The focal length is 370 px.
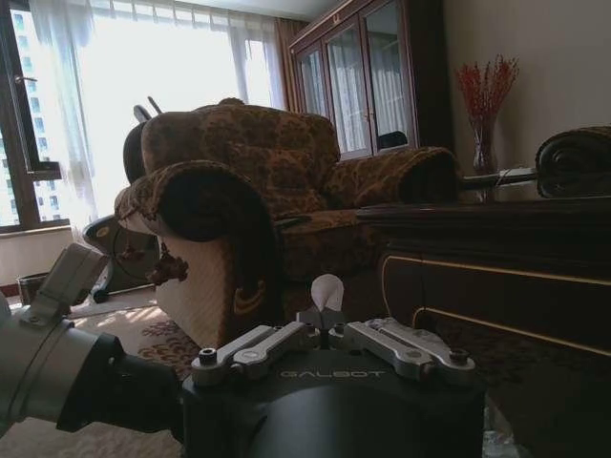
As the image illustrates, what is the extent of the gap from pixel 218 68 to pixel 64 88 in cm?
128.8

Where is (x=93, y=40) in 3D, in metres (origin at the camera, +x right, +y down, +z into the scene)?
(-1.653, -1.529, 2.948)

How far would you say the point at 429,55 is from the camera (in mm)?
2592

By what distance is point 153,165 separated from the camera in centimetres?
141.8

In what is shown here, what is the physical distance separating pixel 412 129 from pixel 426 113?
15.6cm

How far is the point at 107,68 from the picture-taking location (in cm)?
301.1

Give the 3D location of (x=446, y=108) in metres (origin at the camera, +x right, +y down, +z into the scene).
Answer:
(1.065, -0.902, 2.704)

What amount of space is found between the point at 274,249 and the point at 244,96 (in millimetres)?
2876

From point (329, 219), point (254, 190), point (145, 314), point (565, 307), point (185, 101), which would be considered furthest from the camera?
point (185, 101)

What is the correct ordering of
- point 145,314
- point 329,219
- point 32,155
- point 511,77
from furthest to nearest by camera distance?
point 32,155, point 511,77, point 145,314, point 329,219

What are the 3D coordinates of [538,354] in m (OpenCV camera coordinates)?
(0.670, 0.345, 1.035)

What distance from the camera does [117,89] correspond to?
3058mm

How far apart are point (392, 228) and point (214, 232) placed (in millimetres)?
490

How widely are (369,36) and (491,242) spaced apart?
273.4 cm

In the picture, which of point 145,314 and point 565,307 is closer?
point 565,307

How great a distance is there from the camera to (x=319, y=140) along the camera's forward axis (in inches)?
72.05

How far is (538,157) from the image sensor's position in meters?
1.481

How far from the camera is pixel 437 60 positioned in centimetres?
264.2

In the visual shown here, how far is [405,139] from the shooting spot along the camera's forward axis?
2722mm

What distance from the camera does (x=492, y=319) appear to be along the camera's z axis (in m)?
0.560

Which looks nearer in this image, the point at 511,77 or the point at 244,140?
the point at 244,140

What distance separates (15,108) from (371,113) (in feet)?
8.856

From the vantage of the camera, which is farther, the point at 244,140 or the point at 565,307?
the point at 244,140
